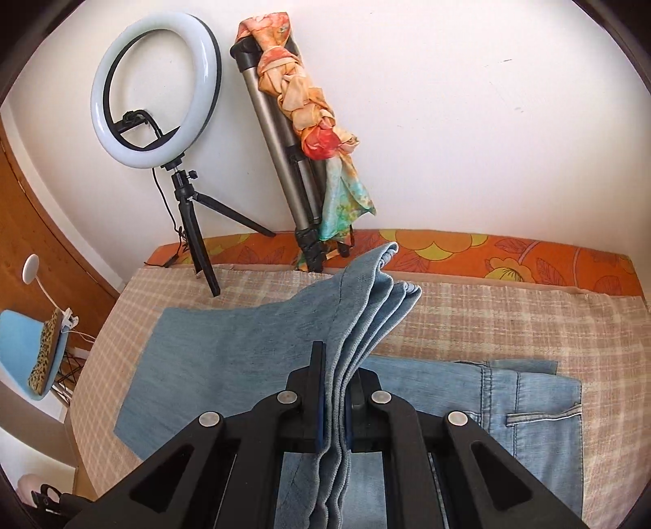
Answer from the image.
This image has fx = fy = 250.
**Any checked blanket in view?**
Yep

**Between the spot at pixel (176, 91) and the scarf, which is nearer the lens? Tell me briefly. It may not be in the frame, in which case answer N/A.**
The scarf, I think.

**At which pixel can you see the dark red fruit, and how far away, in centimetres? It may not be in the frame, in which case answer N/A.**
N/A

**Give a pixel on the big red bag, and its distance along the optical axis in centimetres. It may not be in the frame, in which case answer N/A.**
N/A

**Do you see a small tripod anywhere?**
Yep

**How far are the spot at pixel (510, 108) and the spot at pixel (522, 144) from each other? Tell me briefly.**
Roughly 4.3 cm in a straight line.

